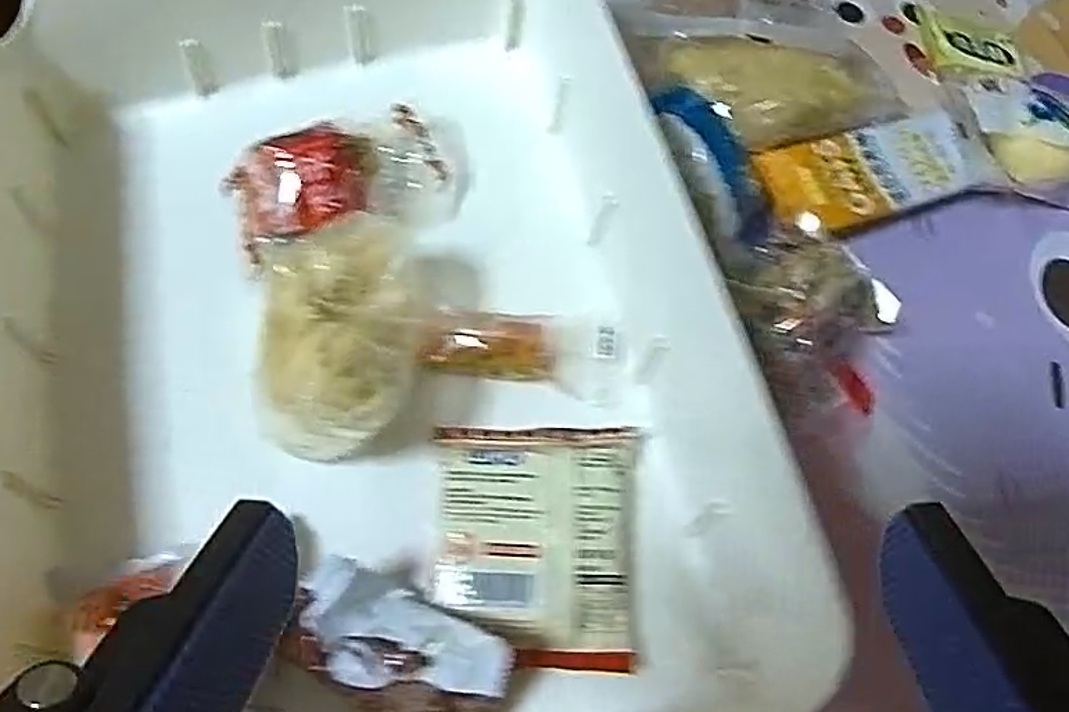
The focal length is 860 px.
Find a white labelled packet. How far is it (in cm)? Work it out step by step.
Location: (544, 527)
Edges: (436, 547), (634, 550)
Apparent span = √((634 − 436)² + (550 − 547)²) = 198 px
Actual span ≈ 6.5 cm
Distance from the camera = focal length × actual span / apparent span = 860 × 6.5 / 198 = 28.2 cm
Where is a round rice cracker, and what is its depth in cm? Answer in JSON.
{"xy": [325, 363], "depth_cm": 26.0}
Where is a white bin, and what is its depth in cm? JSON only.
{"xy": [28, 234], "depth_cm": 29.5}
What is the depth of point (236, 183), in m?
0.324
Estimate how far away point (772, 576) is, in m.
0.230
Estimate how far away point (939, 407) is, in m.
0.327
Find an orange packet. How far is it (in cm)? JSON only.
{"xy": [861, 164], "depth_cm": 36.0}
